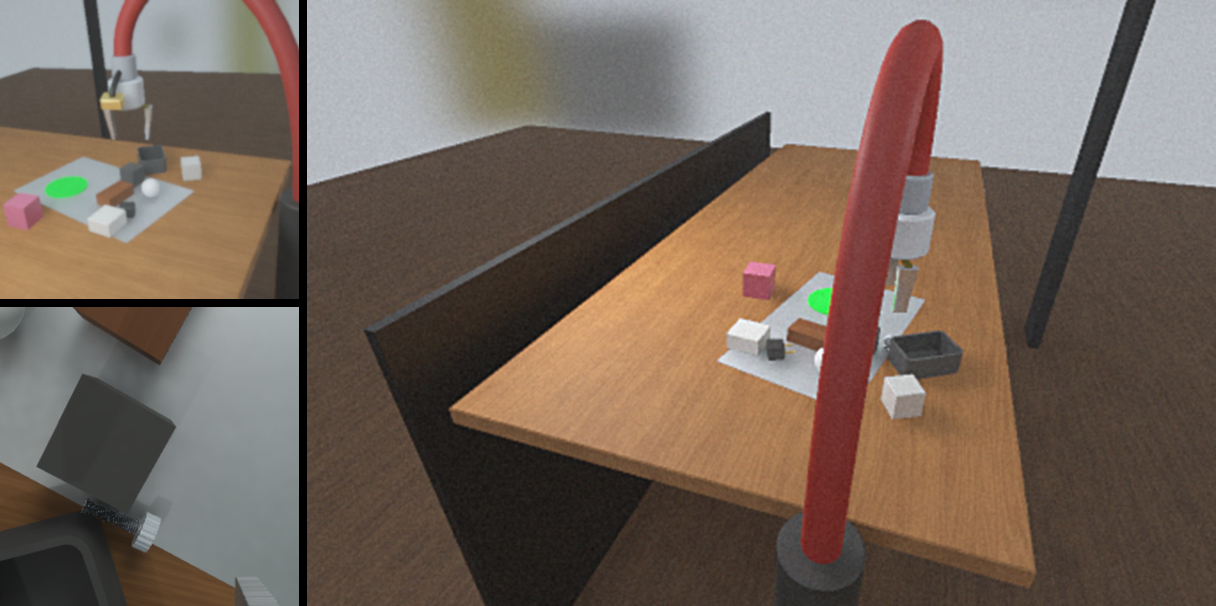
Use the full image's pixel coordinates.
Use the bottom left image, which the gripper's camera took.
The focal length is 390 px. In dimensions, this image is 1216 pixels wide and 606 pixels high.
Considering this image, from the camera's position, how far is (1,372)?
0.634 feet

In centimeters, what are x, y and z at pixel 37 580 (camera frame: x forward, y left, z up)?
(20.8, 6.1, -6.8)

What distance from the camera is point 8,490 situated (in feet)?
0.67

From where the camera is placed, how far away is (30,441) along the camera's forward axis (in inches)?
7.81

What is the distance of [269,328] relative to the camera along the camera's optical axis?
189mm

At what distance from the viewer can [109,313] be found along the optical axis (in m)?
0.17

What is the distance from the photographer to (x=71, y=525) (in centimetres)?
18.1

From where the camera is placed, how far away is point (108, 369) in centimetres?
19.3

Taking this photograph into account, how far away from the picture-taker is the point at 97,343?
19.1 cm

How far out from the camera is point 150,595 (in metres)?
0.21
